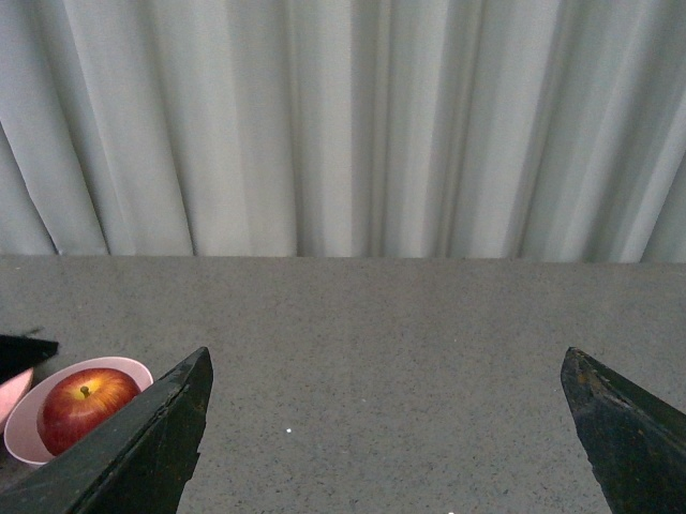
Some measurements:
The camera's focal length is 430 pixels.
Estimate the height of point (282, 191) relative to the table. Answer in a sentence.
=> Point (282, 191) is 4.5 inches above the table.
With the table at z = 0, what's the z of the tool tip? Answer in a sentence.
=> The tool tip's height over the table is 11.3 inches.
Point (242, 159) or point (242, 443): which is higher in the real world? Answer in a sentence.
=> The one that's higher is point (242, 159).
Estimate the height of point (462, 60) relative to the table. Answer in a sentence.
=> Measured up from the table, point (462, 60) is at 11.8 inches.
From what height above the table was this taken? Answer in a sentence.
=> The lens's height over the table is 14.0 inches.
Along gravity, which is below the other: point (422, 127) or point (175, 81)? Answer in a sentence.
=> Of point (422, 127) and point (175, 81), point (422, 127) is lower.
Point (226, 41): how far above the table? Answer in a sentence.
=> Measured up from the table, point (226, 41) is at 12.8 inches.
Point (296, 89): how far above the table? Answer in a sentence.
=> Relative to the table, the height of point (296, 89) is 10.3 inches.
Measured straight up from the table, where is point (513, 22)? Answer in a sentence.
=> Point (513, 22) is 13.7 inches above the table.
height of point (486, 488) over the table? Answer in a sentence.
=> Measured up from the table, point (486, 488) is at 0.0 inches.
